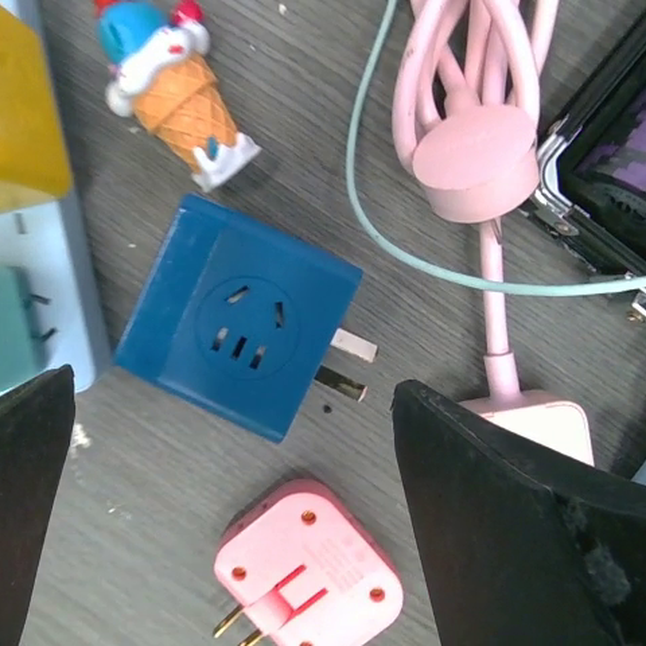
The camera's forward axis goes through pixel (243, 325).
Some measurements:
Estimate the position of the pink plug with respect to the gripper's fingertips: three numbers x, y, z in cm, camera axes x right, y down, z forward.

(2.9, 7.7, 7.4)

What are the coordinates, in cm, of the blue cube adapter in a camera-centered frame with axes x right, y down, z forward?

(0.0, 0.1, 17.3)

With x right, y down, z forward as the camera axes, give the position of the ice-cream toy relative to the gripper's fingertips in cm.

(-1.9, -9.6, 4.5)

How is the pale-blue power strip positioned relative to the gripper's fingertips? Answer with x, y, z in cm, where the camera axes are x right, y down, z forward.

(-6.5, -3.6, 6.0)

